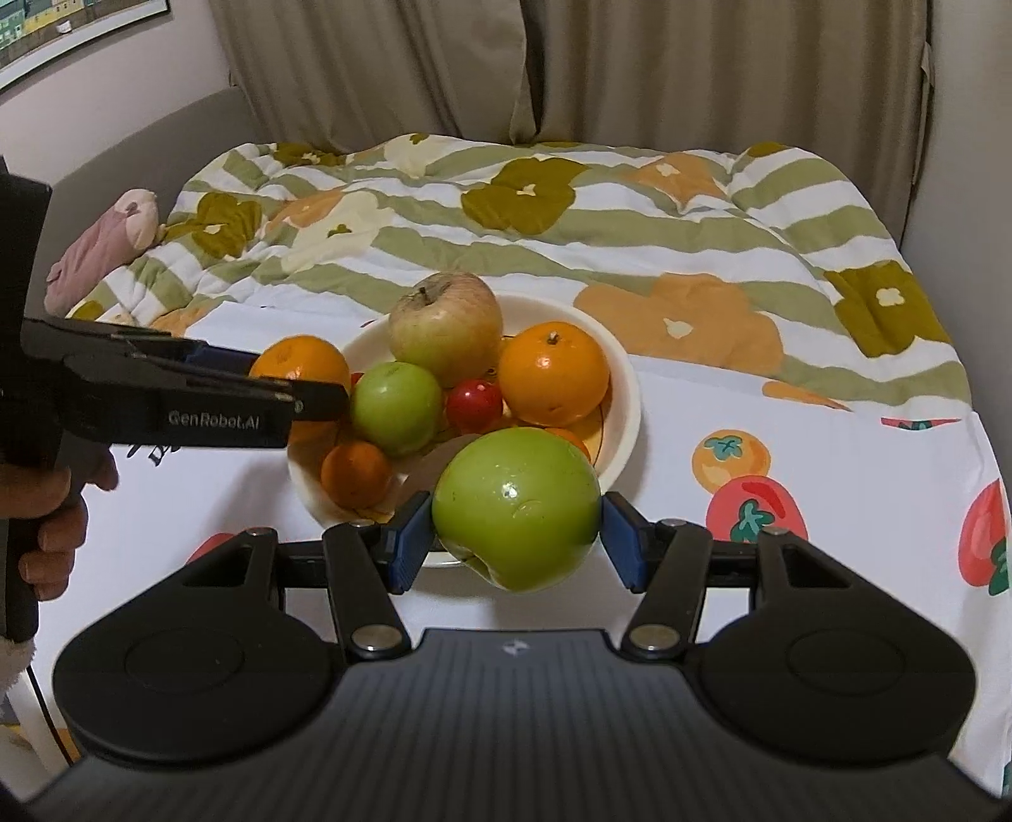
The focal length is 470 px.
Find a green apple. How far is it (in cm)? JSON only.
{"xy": [516, 509], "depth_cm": 11.7}
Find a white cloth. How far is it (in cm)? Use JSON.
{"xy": [791, 481], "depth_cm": 22.8}
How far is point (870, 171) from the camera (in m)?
0.890
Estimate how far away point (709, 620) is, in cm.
17.9
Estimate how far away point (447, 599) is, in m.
0.210
